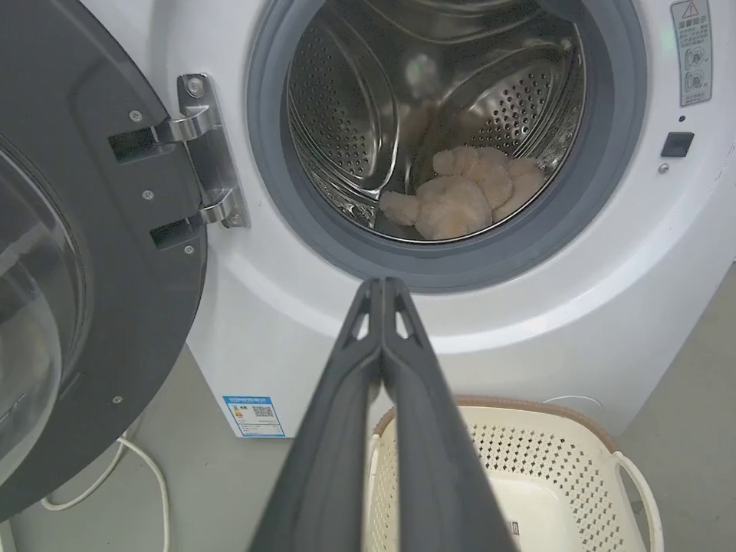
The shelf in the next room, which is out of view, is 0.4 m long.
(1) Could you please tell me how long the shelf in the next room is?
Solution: The shelf in the next room is 0.4 m long.
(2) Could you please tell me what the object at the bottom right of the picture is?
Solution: It is a cream-colored plastic basket with holes in its sides.
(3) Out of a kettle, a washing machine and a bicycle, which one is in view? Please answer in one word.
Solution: Washer
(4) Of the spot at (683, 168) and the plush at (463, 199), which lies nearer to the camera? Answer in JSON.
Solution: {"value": "spot at (683, 168)"}
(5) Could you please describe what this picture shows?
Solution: A gripper points toward an open front-loading washing machine with a soft, fluffy item in its drum, and a cream-colored basket sits on the floor below.
